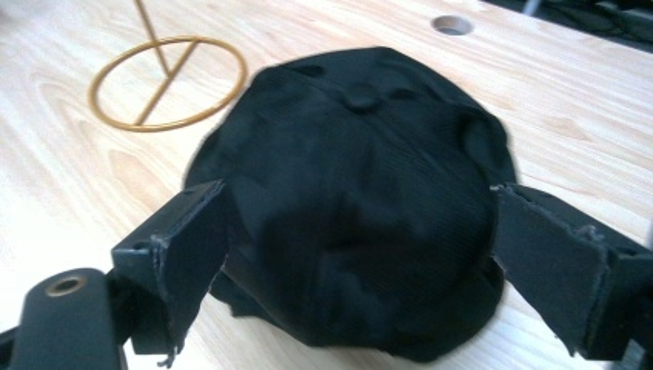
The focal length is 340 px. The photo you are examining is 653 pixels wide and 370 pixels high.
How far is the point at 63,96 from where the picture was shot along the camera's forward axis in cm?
33.9

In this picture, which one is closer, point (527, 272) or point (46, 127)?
point (527, 272)

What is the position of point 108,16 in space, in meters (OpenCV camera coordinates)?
(-0.288, -0.223, 0.440)

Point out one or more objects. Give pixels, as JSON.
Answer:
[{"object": "cap", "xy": [362, 139]}]

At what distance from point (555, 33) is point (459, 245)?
425mm

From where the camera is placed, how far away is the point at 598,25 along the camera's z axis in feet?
5.325

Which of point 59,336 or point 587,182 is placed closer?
point 59,336

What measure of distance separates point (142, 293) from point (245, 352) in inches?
5.97

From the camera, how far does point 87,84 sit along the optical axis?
1.155 ft

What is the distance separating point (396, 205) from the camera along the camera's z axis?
0.120 metres

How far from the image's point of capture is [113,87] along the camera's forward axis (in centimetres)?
34.7

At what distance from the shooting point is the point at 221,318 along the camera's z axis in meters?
0.204

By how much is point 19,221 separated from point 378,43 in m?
0.372

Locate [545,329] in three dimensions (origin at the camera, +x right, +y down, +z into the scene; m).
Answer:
(0.131, 0.086, 0.198)

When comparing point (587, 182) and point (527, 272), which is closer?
point (527, 272)

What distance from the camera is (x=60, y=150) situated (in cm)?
29.4

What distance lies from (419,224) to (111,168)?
0.269 meters

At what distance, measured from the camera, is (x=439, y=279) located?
0.358 ft
